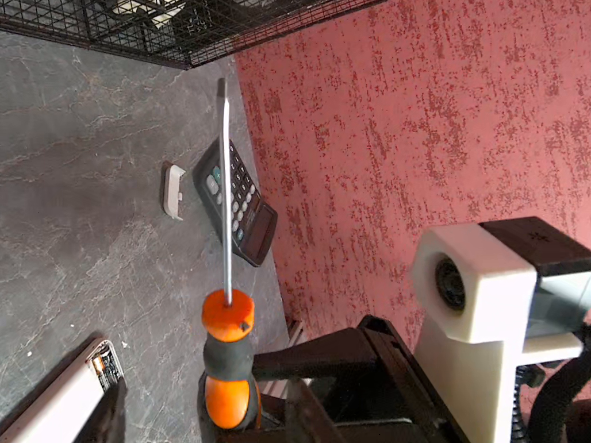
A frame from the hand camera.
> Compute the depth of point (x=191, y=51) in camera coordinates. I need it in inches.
approx. 18.2 inches
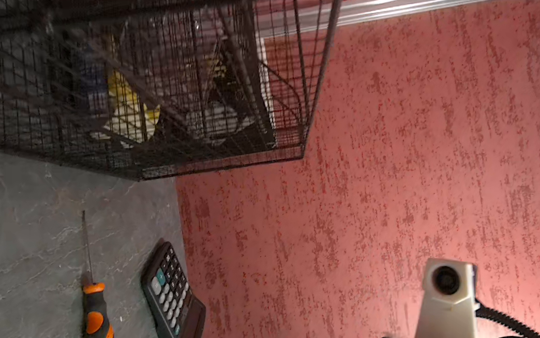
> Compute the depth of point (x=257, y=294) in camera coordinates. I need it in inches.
approx. 29.0 inches
